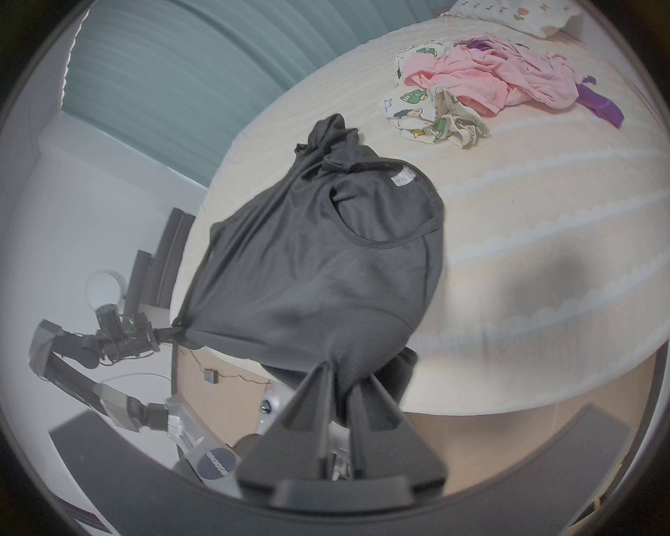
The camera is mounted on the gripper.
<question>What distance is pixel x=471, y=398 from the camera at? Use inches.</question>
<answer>4.3</answer>
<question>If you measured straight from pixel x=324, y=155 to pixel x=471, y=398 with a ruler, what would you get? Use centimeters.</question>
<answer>39.3</answer>
